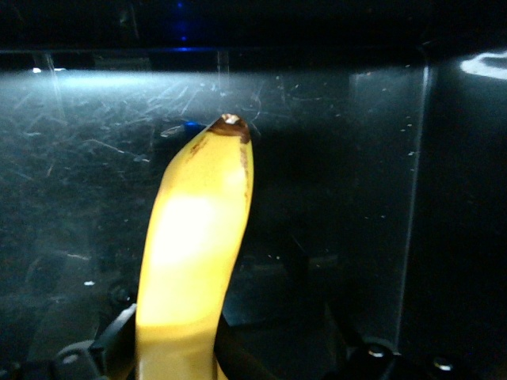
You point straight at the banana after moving 0.9 cm left and 5.2 cm up.
